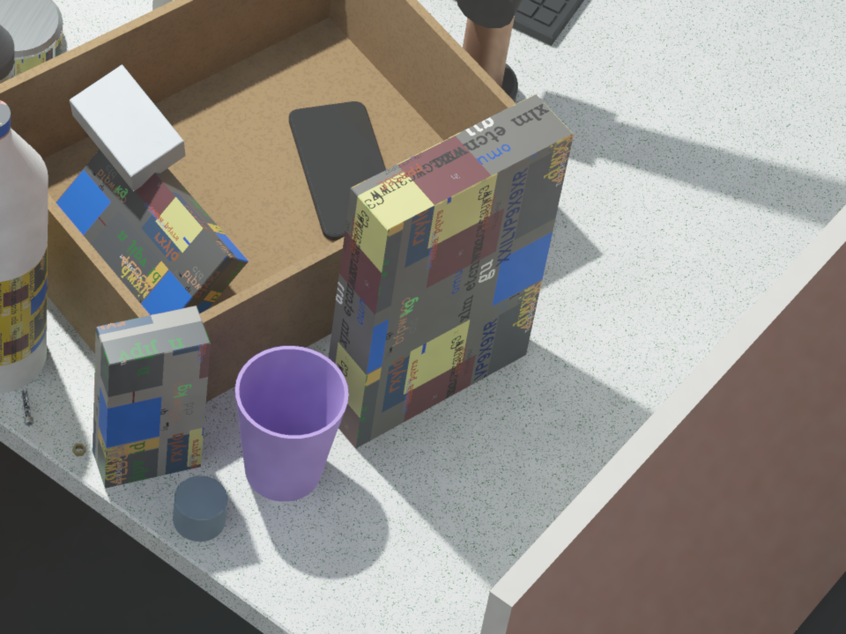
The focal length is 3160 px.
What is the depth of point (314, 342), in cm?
270.0
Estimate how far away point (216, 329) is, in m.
2.575
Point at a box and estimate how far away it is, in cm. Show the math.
Pixel: (152, 237)
Edge pixels: (89, 161), (212, 303)
Apparent size = √((212 − 89)² + (303 − 161)²) = 188 px
True size ≈ 16.8 cm
Distance = focal length × true size / apparent size = 3160 × 16.8 / 188 = 282.4 cm
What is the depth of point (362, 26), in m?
2.873
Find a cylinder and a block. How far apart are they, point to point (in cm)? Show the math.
Cylinder: pixel (200, 508), depth ≈ 254.9 cm
Block: pixel (127, 128), depth ≈ 266.3 cm
Gap in the image plane ≈ 32.1 cm
Depth gap = 266.3 − 254.9 = 11.4 cm
Distance = √(gap in the image plane² + depth gap²) = √(32.1² + 11.4²) = 34.1 cm
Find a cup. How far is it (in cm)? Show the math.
Pixel: (292, 409)
Edge pixels: (255, 491), (307, 348)
Apparent size = √((307 − 255)² + (491 − 348)²) = 152 px
True size ≈ 13.0 cm
Distance = focal length × true size / apparent size = 3160 × 13.0 / 152 = 270.3 cm
